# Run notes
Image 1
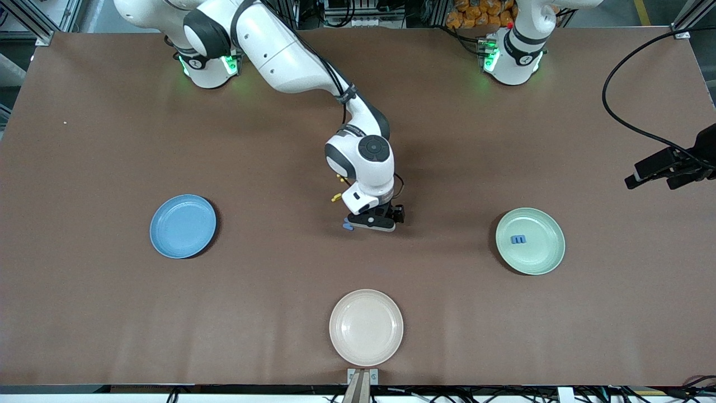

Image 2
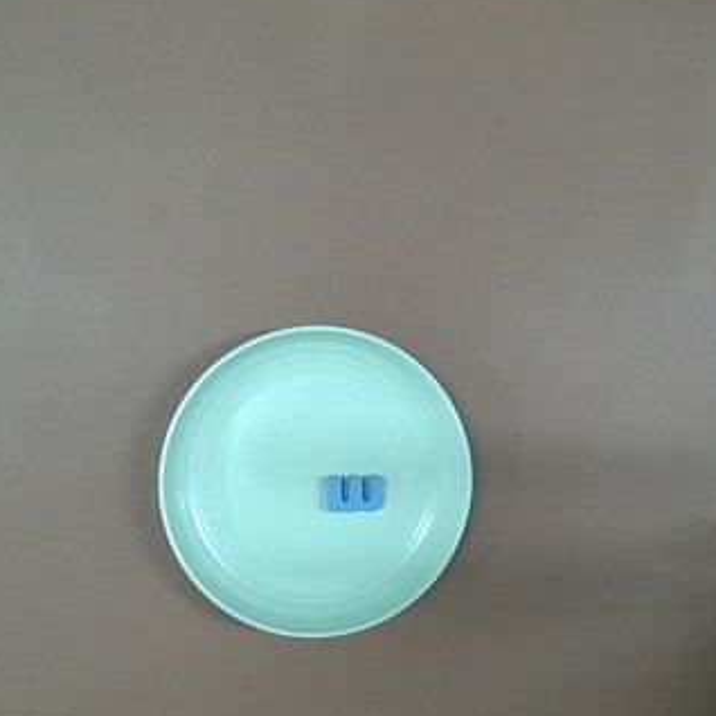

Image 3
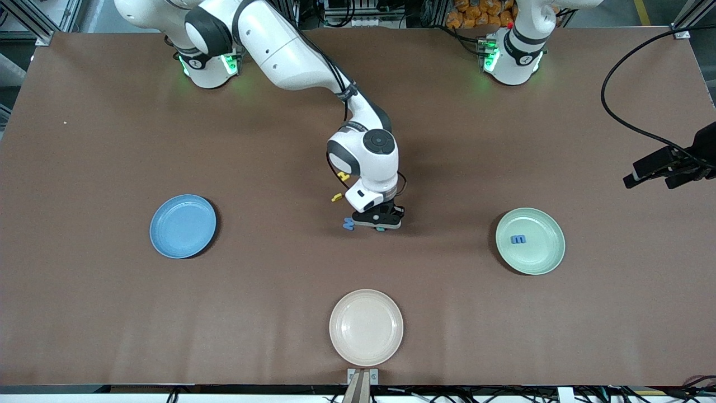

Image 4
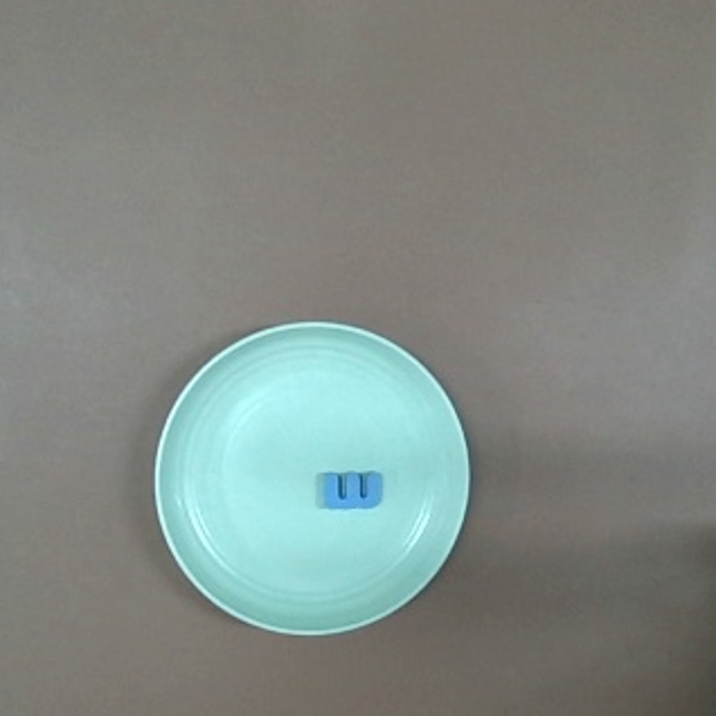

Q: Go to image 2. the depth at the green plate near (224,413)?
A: 553 mm
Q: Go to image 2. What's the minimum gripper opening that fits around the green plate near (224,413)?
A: 200 mm
